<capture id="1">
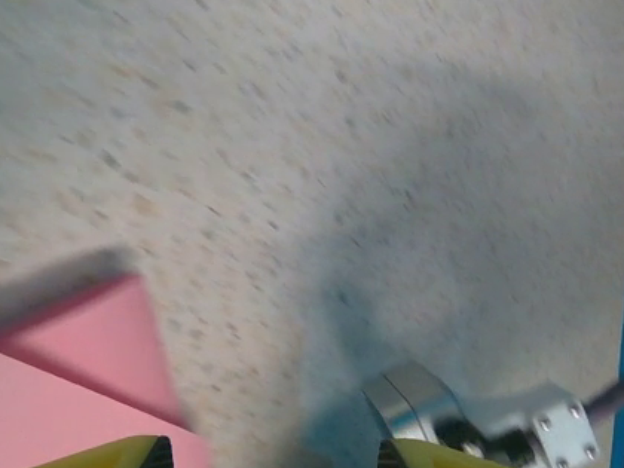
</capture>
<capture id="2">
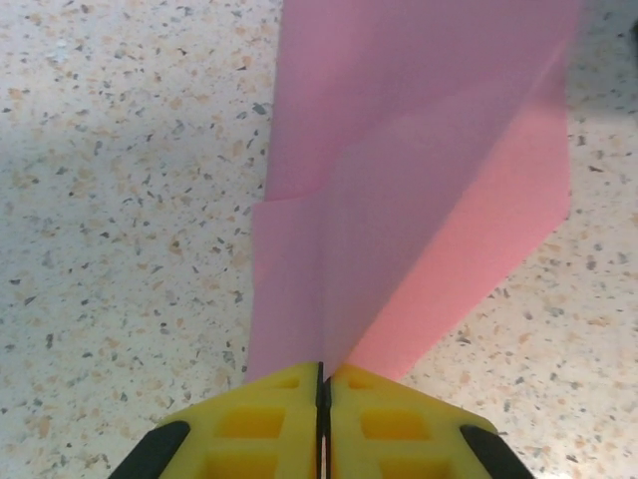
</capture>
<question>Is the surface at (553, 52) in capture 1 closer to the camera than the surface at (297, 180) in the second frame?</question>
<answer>No.</answer>
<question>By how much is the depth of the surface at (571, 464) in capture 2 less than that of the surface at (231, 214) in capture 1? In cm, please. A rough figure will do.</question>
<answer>8 centimetres.</answer>
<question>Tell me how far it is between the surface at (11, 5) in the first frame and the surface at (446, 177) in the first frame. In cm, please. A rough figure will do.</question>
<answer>20 centimetres.</answer>
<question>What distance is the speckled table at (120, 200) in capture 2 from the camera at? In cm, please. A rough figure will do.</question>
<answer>12 centimetres.</answer>
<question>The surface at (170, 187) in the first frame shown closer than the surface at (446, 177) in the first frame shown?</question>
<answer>Yes.</answer>
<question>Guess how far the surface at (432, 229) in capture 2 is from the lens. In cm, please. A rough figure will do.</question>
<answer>12 centimetres.</answer>
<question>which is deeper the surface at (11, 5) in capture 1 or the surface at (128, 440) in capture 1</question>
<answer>The surface at (11, 5) in capture 1.</answer>
